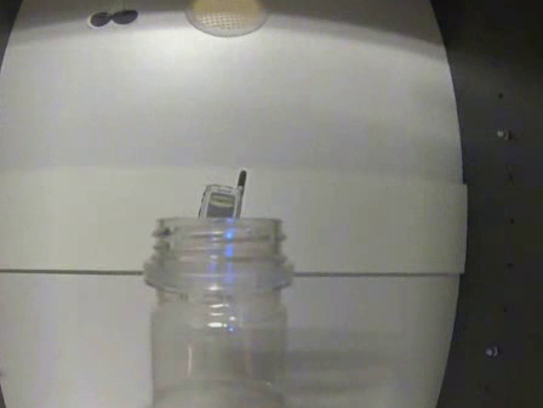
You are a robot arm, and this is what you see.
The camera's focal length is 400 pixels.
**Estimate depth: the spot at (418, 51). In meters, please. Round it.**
Approximately 0.26m.

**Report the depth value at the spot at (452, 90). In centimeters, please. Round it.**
Its depth is about 26cm.

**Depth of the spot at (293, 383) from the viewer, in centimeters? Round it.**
Its depth is about 22cm.

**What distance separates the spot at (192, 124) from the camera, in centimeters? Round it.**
It's 23cm away.

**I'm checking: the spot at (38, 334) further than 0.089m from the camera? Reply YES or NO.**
YES

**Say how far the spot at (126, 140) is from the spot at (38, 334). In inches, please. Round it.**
My estimate is 6in.

